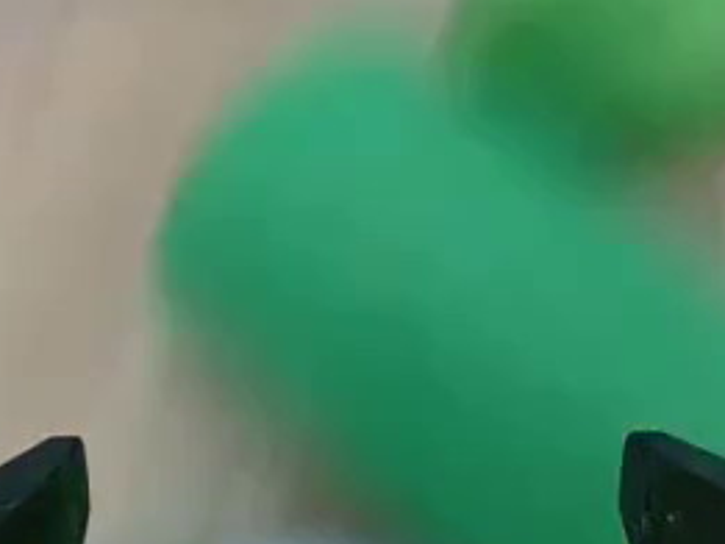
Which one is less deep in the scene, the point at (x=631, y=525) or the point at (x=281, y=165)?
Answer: point at (x=631, y=525)
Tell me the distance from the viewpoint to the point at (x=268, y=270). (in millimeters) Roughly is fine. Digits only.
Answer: 145
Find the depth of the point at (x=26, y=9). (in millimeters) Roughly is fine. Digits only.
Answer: 230
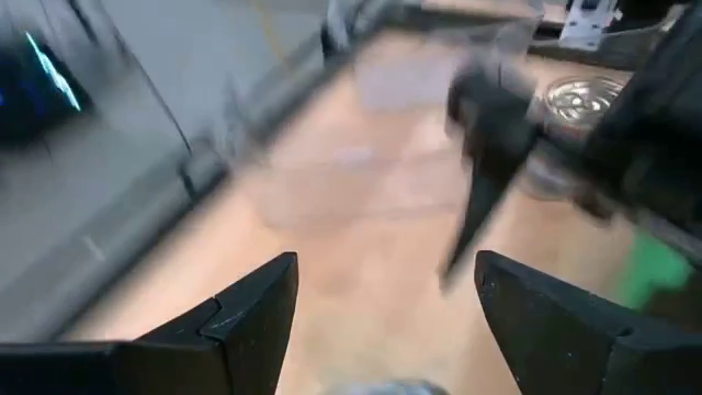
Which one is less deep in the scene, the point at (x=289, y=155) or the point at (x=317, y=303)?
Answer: point at (x=317, y=303)
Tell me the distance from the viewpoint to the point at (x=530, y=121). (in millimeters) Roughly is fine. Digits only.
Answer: 158
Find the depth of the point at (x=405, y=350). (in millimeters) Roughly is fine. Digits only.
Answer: 281
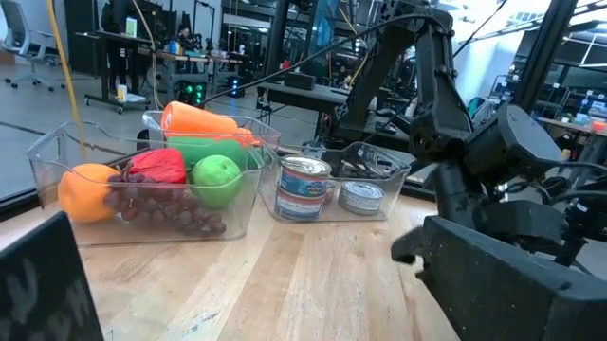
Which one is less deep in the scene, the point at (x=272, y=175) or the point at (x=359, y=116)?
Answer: point at (x=272, y=175)
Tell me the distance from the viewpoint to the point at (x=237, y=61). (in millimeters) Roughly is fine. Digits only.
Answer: 4827
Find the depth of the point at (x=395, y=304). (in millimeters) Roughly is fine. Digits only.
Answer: 361
